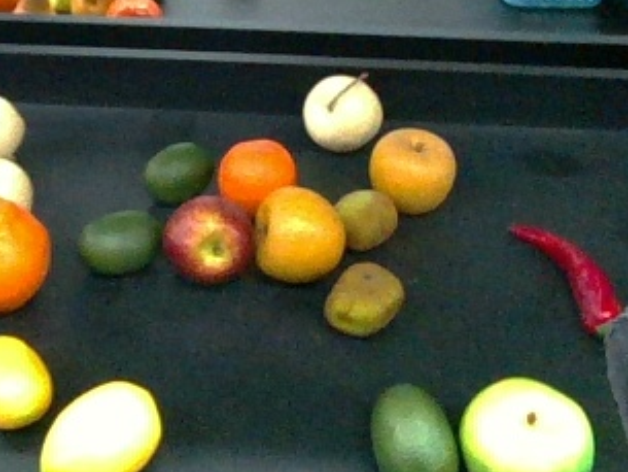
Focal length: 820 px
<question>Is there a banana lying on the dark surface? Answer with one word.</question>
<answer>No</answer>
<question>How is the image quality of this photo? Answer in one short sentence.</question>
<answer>The photo is grainy and a little soft, with some pale fruit looking overexposed.</answer>
<question>Depth of the spot at pixel (x=62, y=365) from the viewer? Reply in plain English.</question>
<answer>I'd say 670 millimetres.</answer>
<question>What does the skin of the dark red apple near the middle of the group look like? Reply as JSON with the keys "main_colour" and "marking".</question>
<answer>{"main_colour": "dark red", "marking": "yellowish patch around the dimple"}</answer>
